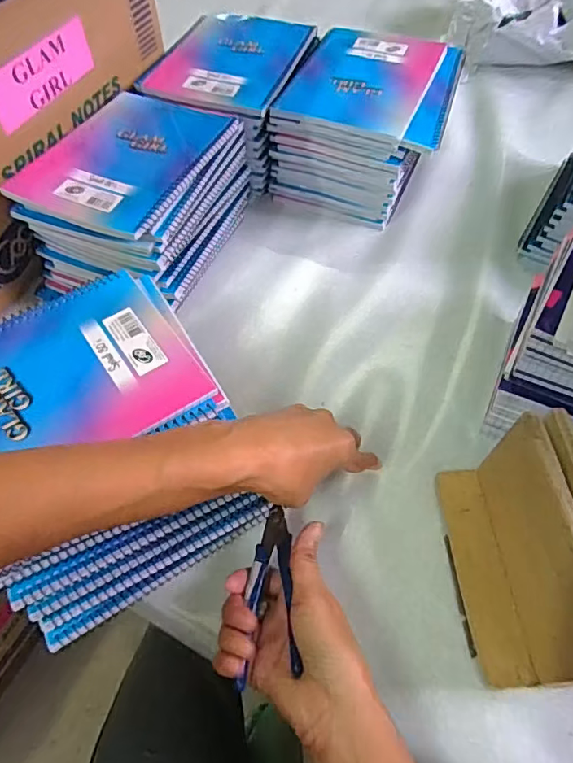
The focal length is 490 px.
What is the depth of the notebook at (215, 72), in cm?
59.3
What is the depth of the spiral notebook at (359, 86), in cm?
56.8
